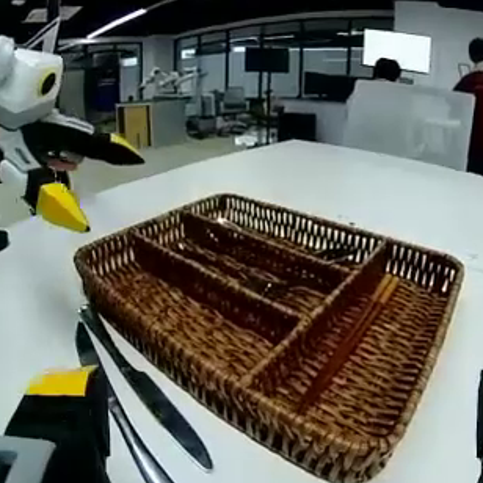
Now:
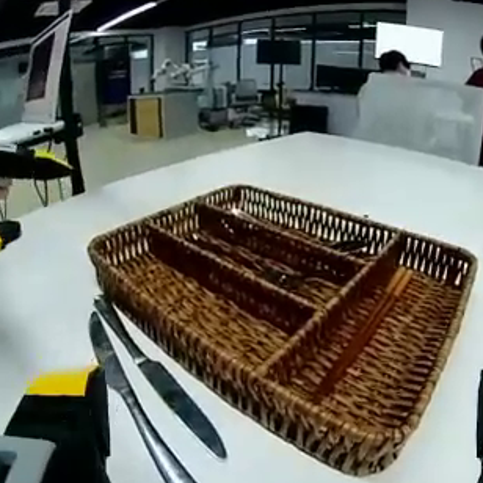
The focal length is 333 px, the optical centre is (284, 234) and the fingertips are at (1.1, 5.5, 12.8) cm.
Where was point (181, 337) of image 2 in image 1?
[165, 347]
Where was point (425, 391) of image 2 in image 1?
[412, 399]
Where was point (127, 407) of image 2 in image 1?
[113, 417]
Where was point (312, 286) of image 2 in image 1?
[297, 294]
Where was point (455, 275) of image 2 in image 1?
[442, 282]
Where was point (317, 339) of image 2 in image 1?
[302, 348]
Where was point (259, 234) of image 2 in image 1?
[244, 243]
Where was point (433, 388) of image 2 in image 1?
[419, 396]
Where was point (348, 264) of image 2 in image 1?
[334, 272]
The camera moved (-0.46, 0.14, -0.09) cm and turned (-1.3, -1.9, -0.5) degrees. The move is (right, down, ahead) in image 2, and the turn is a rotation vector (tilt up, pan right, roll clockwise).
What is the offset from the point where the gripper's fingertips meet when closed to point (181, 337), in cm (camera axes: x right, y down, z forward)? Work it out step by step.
Same point in image 1: (165, 347)
Lens distortion: too large to triangulate
Estimated depth ≈ 22.7 cm
Right of the camera ≈ -7.6 cm
Down from the camera ≈ 7.6 cm
Offset = (right, down, depth) - fingertips = (-7.6, 7.6, 22.7) - (1.1, 5.5, 12.8) = (-8.7, 2.1, 9.9) cm
Between the fingers? no
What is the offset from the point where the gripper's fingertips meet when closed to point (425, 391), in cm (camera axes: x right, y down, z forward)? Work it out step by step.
Same point in image 1: (412, 399)
Lens distortion: too large to triangulate
Estimated depth ≈ 16.8 cm
Right of the camera ≈ 8.3 cm
Down from the camera ≈ 9.3 cm
Offset = (right, down, depth) - fingertips = (8.3, 9.3, 16.8) - (1.1, 5.5, 12.8) = (7.2, 3.8, 4.0) cm
Between the fingers? no
